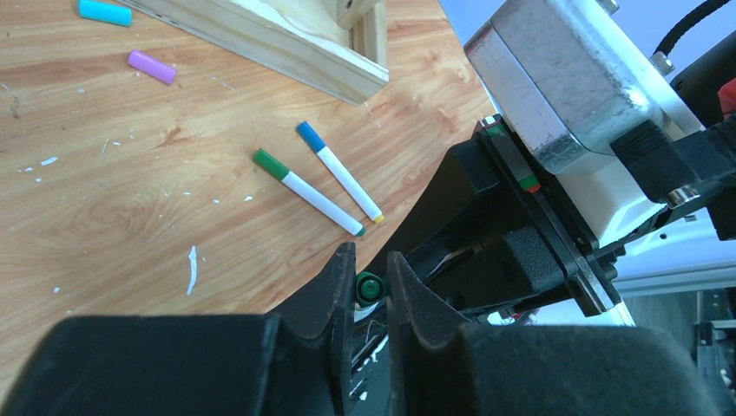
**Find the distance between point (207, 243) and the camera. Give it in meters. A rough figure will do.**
0.27 m

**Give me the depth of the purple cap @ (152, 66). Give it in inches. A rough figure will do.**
11 in

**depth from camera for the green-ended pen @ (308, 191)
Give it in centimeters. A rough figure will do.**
33 cm

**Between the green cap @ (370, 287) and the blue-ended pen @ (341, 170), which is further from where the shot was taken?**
The blue-ended pen

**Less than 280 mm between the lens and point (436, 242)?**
Yes

